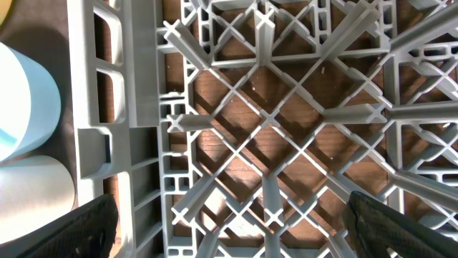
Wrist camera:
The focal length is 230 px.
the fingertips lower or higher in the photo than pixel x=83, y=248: higher
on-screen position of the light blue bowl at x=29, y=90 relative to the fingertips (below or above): above
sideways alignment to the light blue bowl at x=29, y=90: left 17.0 centimetres
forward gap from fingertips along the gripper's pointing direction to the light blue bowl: 12.0 centimetres
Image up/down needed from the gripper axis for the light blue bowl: up
